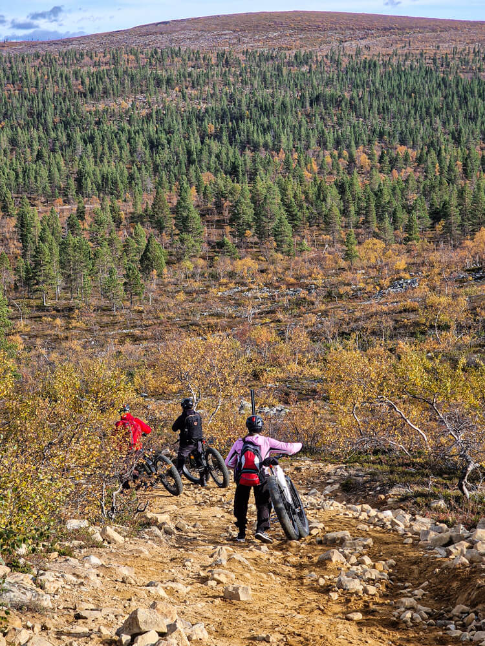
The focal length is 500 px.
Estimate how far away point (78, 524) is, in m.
8.02
